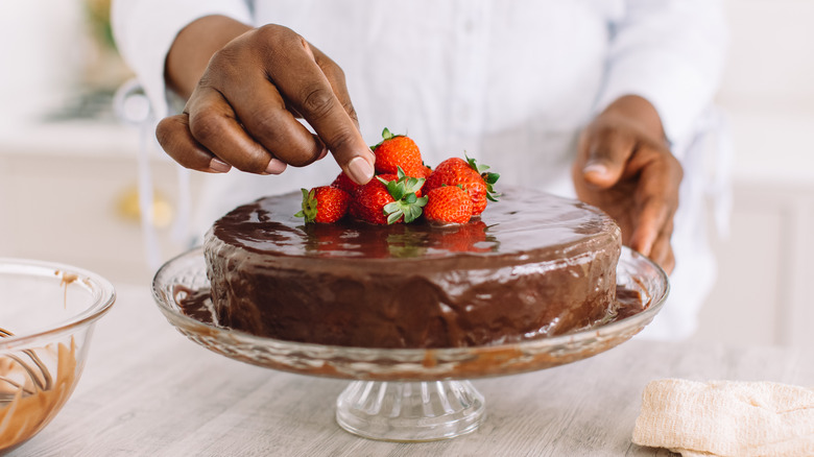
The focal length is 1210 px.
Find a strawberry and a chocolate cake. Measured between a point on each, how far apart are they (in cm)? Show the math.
Strawberry: pixel (465, 179), depth ≈ 72.3 cm
Chocolate cake: pixel (414, 273), depth ≈ 63.7 cm
Difference across the image ≈ 6.2 cm
Depth difference = 72.3 - 63.7 = 8.6 cm
Distance = sqrt(difference across the image^2 + depth difference^2) = sqrt(6.2^2 + 8.6^2) = 10.6 cm
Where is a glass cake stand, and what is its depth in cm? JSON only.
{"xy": [407, 373], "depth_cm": 60.6}
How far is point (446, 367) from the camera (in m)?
0.60
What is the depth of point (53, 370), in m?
0.65
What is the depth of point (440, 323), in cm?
64.9
